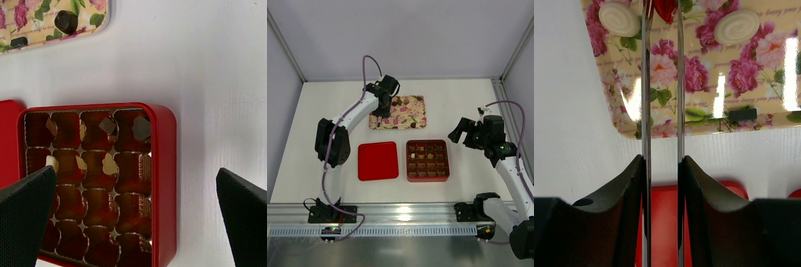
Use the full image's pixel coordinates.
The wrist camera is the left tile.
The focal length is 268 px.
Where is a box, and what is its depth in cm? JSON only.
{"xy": [165, 182], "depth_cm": 26.3}
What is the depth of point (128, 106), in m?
0.256
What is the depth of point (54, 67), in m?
0.364
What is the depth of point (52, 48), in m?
0.363
